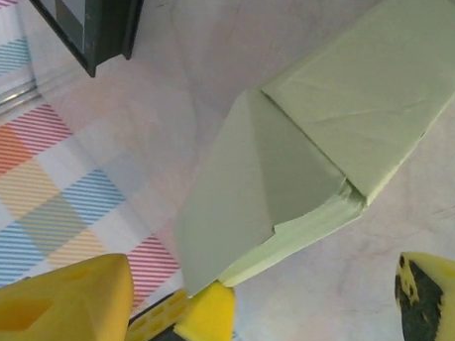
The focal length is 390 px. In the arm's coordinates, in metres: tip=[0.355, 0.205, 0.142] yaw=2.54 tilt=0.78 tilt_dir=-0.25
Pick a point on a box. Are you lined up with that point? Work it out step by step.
Box: pixel (340, 135)
Where the gripper would land if lowered straight down: (304, 230)
Offset right in the picture ≈ -0.005 m (measured in the arm's xy plane; from this camera angle, the point appears right of the landing spot)
Offset up in the picture ≈ 0.017 m
Picture right, in the arm's axes = (cos(yaw), sin(yaw)) = (cos(2.54), sin(2.54)) = (-0.824, 0.566)
Picture up, in the arm's axes = (-sin(yaw), cos(yaw)) = (-0.566, -0.824)
Move = offset right × picture right + offset up × picture up = -0.005 × (-0.824, 0.566) + 0.017 × (-0.566, -0.824) = (-0.006, -0.017) m
New position = tip + move = (0.355, 0.205) + (-0.006, -0.017) = (0.349, 0.188) m
Length of the move = √((-0.006)² + (-0.017)²) = 0.018 m
Lined up (within 0.02 m)? 0.018 < 0.02, so yes
